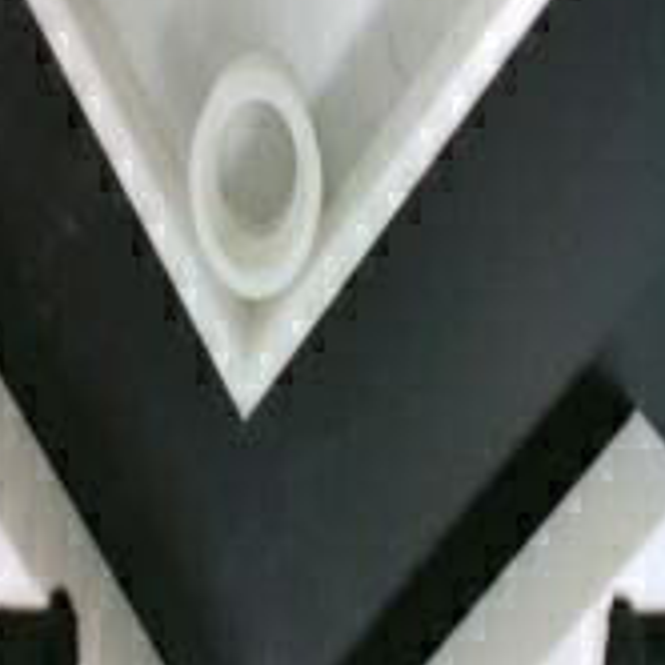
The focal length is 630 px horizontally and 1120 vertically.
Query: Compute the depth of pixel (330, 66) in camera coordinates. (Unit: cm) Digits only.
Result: 17.9
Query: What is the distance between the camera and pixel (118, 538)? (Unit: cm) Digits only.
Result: 19.9
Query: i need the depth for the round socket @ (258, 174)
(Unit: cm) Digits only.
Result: 18.2
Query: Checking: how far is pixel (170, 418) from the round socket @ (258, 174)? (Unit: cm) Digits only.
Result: 5.1
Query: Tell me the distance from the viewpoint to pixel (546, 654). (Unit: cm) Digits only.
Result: 18.8
